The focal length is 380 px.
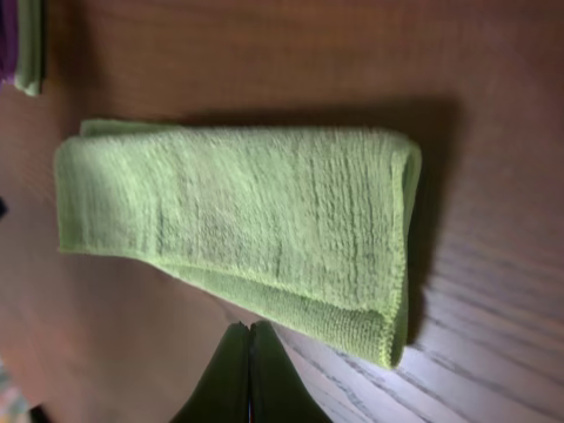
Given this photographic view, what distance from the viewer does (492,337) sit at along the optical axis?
0.518ft

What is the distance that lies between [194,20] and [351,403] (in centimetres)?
23.4

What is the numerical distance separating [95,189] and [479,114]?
26.9 centimetres

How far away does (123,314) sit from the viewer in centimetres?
35.0

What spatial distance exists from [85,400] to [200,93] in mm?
436

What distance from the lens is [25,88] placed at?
36.1cm

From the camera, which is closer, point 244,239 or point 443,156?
point 443,156

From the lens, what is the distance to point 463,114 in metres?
0.149

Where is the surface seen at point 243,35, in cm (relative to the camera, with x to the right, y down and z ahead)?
(-2.1, -9.5, 20.3)

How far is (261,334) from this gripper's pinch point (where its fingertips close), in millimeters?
14

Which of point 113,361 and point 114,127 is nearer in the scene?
point 114,127

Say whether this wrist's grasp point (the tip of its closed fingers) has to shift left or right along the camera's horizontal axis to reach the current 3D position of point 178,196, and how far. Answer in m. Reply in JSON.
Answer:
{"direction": "left", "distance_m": 0.058}

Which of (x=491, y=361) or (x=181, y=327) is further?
(x=181, y=327)

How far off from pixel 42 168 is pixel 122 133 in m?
0.192

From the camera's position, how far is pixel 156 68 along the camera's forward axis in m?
0.253

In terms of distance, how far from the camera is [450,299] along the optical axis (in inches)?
6.49

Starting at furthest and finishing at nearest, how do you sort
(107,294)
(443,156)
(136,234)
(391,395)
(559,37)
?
(107,294) → (136,234) → (391,395) → (443,156) → (559,37)

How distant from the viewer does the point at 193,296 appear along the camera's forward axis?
10.85 inches

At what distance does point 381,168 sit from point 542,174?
0.171 ft

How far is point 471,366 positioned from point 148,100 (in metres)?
0.247

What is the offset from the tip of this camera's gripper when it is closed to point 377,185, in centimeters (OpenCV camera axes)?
(4.7, -4.5, 6.0)

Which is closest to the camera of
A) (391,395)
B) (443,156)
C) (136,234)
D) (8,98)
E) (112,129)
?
(443,156)

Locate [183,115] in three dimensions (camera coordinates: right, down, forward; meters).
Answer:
(-0.065, -0.063, 0.245)

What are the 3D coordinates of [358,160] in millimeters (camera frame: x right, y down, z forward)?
(30, -20, 156)

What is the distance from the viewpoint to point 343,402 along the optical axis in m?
0.209

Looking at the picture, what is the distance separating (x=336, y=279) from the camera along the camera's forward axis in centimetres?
17.9

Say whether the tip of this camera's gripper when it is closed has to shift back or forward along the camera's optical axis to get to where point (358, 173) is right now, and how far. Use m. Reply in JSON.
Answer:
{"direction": "forward", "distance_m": 0.064}
